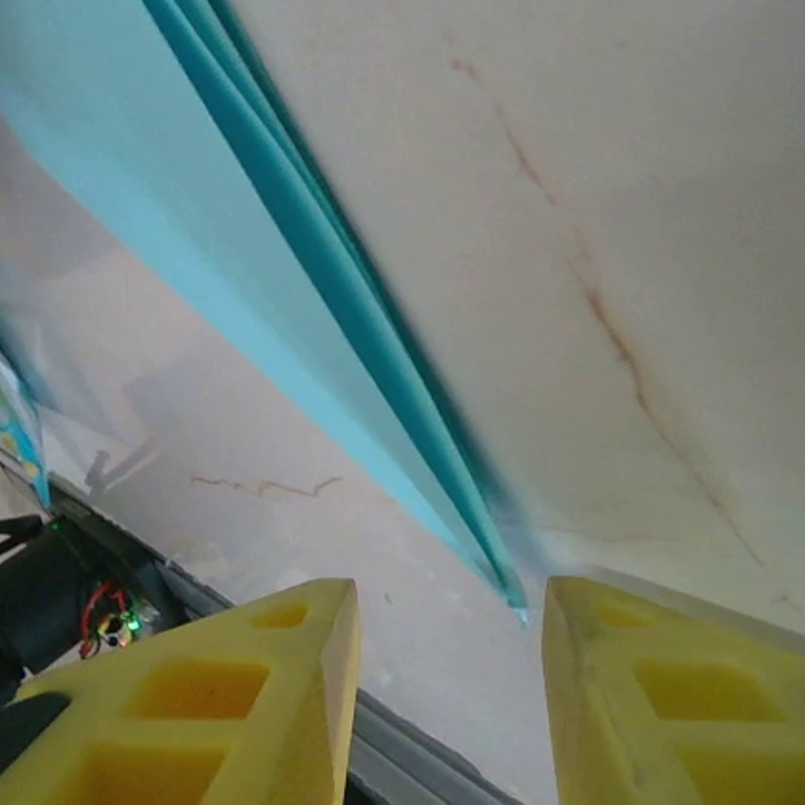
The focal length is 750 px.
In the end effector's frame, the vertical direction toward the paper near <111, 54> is up.
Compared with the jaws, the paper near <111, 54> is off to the left.
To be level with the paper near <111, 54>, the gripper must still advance 45 millimetres.
